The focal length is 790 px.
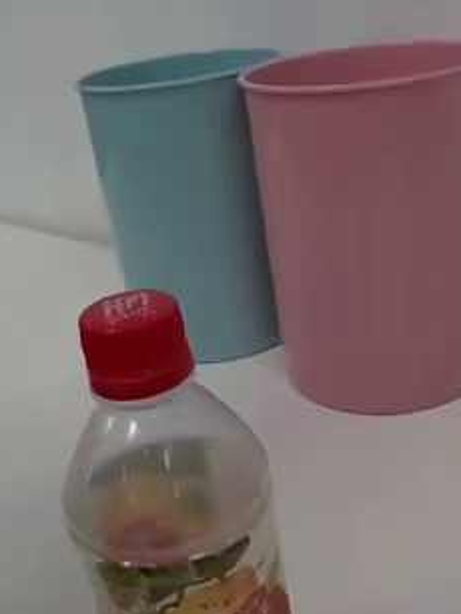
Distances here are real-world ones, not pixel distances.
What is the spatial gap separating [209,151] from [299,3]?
16.7cm

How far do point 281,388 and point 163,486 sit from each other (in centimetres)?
35.8

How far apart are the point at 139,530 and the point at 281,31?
52.2 centimetres

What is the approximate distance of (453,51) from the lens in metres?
0.542

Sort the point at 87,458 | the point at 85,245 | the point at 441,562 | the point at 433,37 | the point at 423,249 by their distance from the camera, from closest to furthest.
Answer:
the point at 87,458
the point at 441,562
the point at 423,249
the point at 433,37
the point at 85,245

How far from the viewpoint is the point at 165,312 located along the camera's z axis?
0.227 metres

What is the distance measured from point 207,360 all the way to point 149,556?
404 millimetres

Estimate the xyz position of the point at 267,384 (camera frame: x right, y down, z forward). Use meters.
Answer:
(0.028, 0.058, 0.592)

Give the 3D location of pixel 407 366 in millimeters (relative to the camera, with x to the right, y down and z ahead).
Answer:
(117, 39, 516)

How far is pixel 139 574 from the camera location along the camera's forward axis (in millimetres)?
233

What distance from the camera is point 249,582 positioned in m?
0.247

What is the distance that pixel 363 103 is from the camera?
1.460ft

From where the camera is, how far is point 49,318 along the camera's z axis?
76.3 centimetres

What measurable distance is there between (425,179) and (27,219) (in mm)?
685

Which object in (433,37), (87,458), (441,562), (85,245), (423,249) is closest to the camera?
(87,458)

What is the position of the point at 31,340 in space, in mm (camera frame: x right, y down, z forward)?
(-182, 31, 724)

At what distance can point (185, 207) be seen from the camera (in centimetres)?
57.9

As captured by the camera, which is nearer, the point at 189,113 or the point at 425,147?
the point at 425,147

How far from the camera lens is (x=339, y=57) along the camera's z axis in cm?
58.0

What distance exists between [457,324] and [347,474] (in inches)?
4.97

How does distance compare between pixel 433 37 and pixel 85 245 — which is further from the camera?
pixel 85 245

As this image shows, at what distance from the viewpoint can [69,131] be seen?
0.900m

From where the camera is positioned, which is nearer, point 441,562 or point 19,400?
point 441,562
